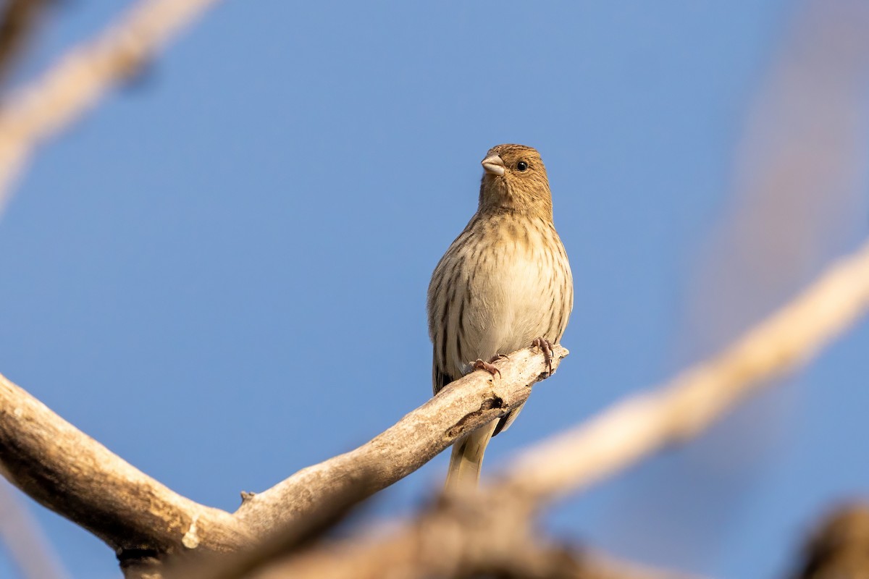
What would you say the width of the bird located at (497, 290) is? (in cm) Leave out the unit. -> 5.8
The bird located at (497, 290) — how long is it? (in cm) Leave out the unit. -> 13.9
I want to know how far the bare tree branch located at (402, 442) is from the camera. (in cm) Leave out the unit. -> 47.9
